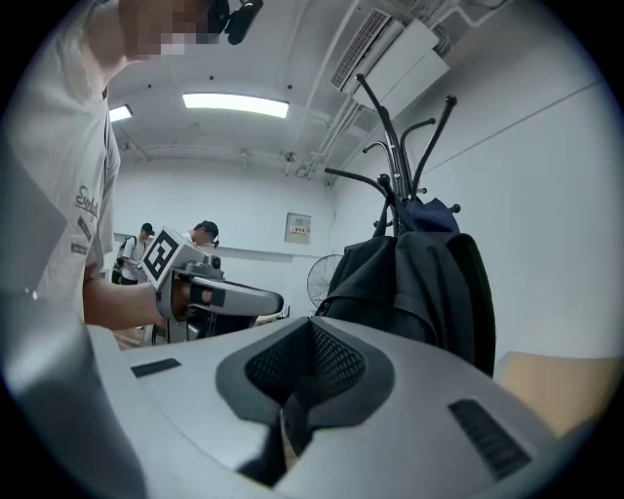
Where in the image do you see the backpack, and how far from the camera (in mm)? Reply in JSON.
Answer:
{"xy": [419, 283], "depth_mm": 143}

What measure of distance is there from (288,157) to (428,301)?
2333 mm

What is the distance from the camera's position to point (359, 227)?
6.672 feet

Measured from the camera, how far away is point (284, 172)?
8.594 feet

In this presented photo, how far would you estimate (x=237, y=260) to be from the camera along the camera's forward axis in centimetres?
225.1

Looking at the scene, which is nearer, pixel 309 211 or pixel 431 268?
pixel 431 268

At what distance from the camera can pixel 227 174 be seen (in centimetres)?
228.5

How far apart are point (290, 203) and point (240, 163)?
4.076 ft

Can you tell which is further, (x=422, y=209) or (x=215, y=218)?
(x=215, y=218)

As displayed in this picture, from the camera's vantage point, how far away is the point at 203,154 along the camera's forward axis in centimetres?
205.3

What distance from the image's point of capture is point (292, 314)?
2384 millimetres

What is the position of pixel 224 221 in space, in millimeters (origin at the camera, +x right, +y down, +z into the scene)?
(-1460, -411, 2207)

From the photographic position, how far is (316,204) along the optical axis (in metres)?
2.73

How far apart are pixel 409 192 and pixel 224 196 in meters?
2.72

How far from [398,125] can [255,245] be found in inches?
103.31

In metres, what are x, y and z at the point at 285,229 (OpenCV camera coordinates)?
(-0.480, -0.293, 2.493)

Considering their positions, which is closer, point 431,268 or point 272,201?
point 431,268

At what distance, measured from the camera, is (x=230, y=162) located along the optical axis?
2334 mm
